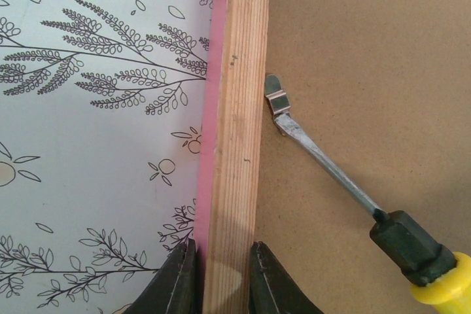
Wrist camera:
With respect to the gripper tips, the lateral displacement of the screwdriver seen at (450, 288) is 6 centimeters right.
